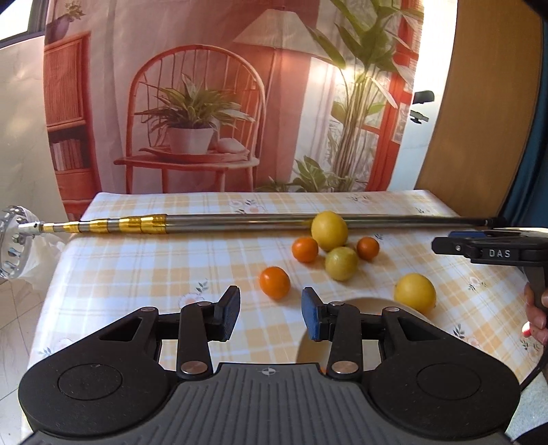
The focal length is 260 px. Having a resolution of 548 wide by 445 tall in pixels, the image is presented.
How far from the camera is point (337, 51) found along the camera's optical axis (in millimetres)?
600

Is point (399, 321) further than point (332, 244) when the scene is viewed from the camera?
No

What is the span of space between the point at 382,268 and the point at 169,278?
12.38 inches

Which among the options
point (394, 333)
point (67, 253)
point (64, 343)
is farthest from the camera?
point (67, 253)

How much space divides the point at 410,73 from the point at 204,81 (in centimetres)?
66.5

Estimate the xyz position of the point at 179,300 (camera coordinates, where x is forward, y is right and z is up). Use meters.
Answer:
(0.286, -0.107, -0.083)

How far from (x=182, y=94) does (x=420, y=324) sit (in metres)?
0.750

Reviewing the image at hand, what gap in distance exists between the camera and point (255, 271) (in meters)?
0.344

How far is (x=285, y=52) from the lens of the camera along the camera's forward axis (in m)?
0.590

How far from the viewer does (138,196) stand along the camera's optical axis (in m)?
0.480

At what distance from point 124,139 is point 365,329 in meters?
0.811

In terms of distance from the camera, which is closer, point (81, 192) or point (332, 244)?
point (332, 244)

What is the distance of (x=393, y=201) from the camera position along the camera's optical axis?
1.944 ft

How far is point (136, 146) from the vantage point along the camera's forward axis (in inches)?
26.97

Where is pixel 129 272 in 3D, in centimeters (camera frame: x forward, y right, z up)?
(30.5, -18.7, -5.5)

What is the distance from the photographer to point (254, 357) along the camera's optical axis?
241 millimetres

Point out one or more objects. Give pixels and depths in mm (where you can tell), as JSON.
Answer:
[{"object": "yellow checked tablecloth", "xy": [136, 273], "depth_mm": 306}, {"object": "long telescopic metal pole", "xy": [239, 223], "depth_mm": 397}, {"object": "pale round dish", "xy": [362, 303]}]

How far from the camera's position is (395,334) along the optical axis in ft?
0.239
